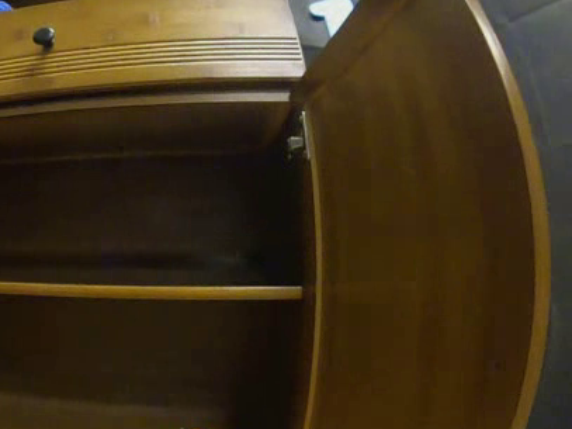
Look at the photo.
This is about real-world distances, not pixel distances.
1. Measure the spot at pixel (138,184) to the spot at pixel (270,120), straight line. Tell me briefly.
About 323 mm apart.
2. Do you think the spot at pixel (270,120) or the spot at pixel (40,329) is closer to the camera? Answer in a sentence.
That's the spot at pixel (270,120).
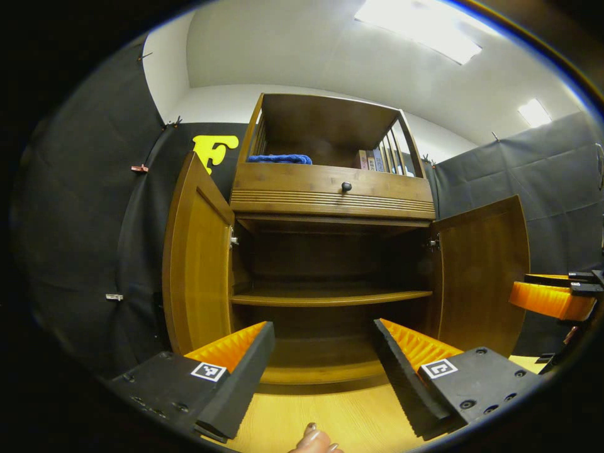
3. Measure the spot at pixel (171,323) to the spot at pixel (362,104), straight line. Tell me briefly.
About 932 mm apart.
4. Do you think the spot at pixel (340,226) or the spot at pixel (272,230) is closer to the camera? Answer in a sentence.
That's the spot at pixel (340,226).
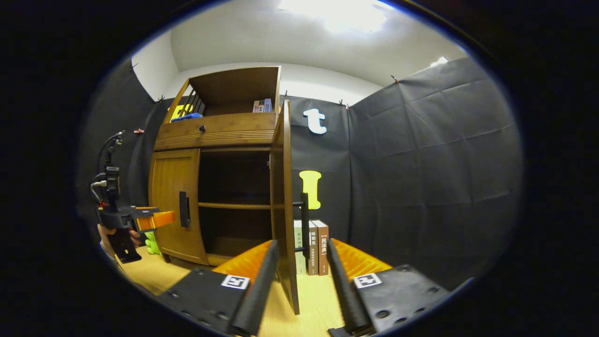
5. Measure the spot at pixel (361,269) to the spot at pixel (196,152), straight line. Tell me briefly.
About 594 mm apart.
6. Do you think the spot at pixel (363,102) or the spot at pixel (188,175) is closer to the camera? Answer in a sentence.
That's the spot at pixel (188,175).
